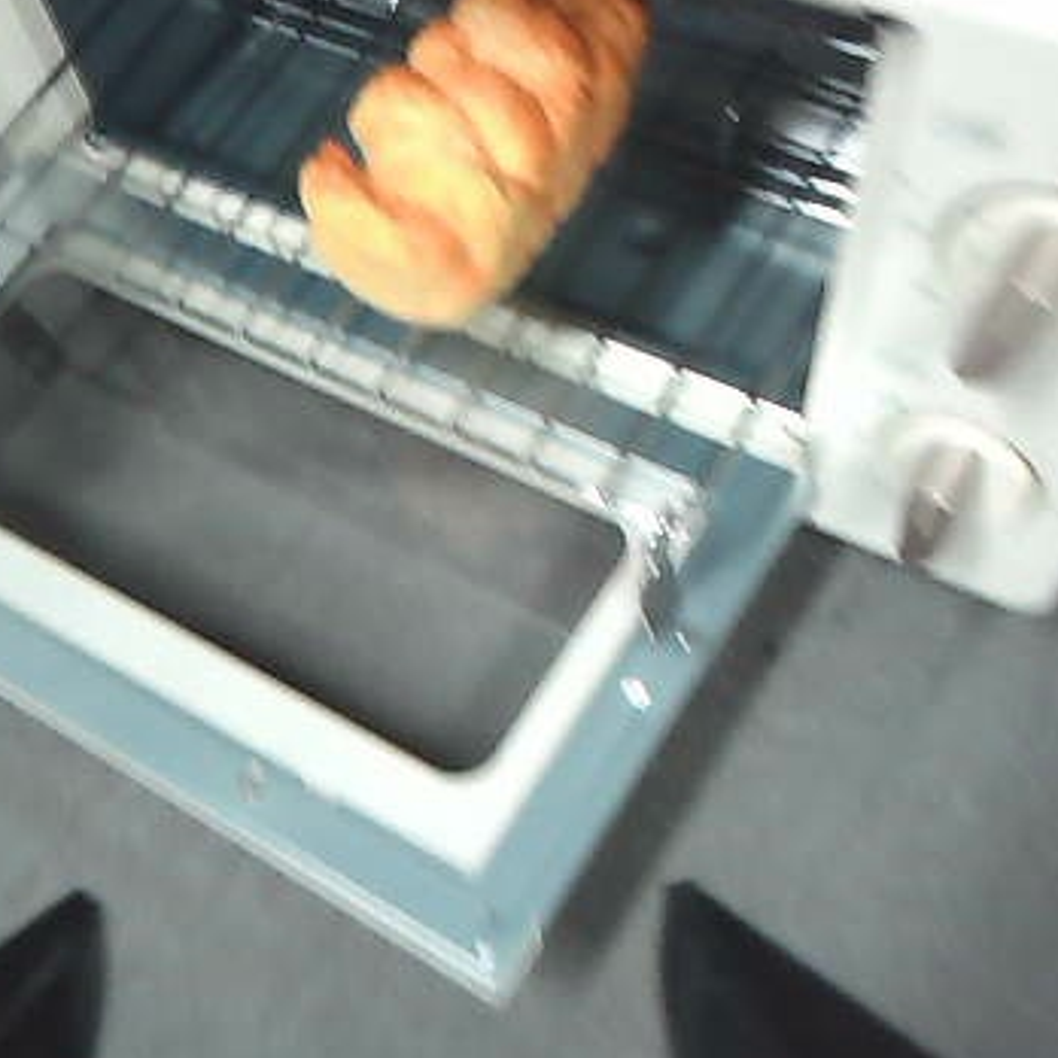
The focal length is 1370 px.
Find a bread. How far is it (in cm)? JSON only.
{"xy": [481, 138], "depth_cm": 33.7}
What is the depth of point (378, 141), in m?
0.343
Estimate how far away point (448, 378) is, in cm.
40.5
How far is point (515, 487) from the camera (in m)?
0.432
